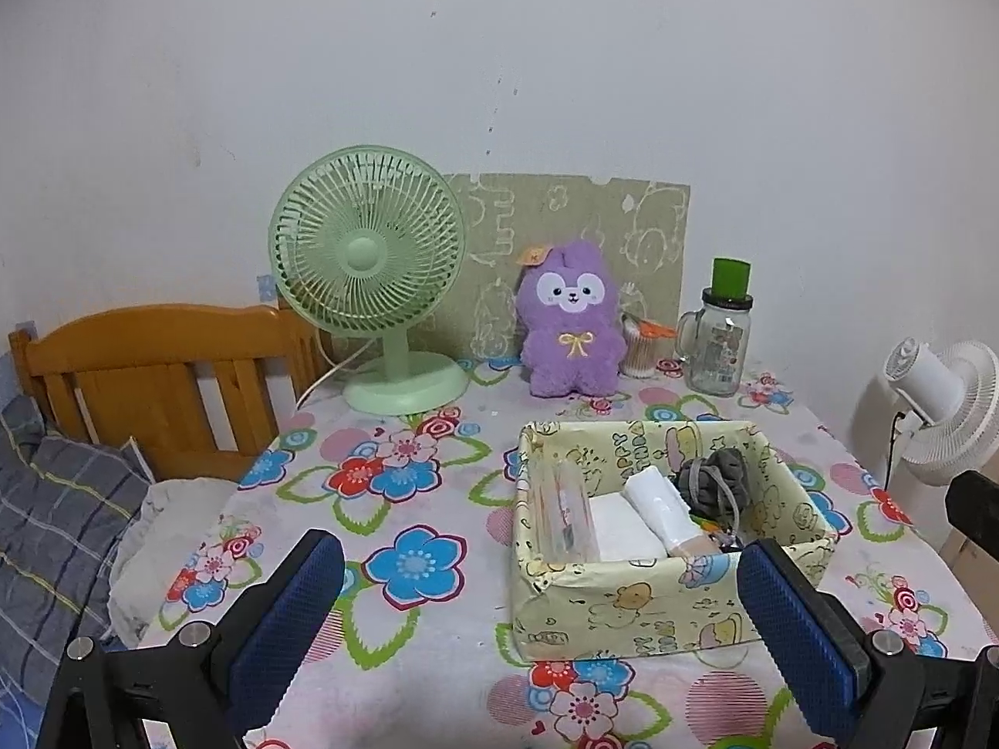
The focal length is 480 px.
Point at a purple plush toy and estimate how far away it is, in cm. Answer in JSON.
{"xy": [565, 296], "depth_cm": 61.2}
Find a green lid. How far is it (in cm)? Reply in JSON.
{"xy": [732, 275], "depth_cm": 56.8}
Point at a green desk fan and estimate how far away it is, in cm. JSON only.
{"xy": [368, 230], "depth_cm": 43.2}
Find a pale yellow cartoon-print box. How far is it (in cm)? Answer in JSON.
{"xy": [650, 606], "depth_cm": 24.3}
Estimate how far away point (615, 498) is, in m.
0.324
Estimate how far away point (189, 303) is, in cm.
65.6
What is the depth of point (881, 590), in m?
0.304
